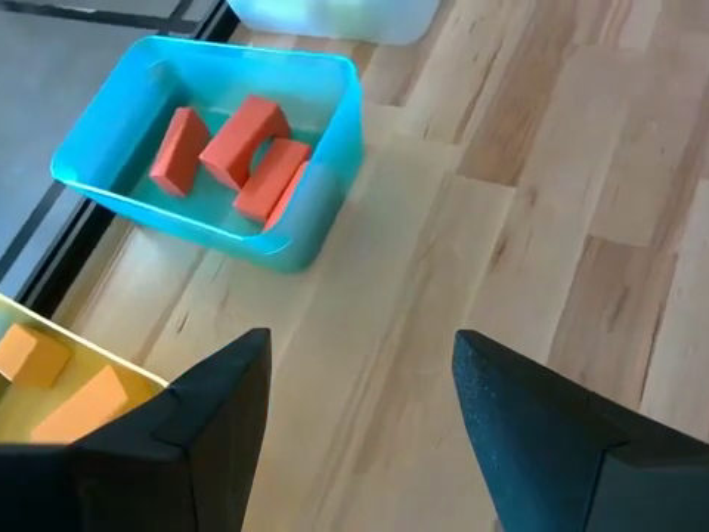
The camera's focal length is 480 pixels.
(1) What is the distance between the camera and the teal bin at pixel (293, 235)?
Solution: 260 millimetres
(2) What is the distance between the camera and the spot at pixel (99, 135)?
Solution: 330 millimetres
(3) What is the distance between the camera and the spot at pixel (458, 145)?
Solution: 315 millimetres
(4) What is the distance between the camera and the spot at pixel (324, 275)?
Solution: 298 millimetres
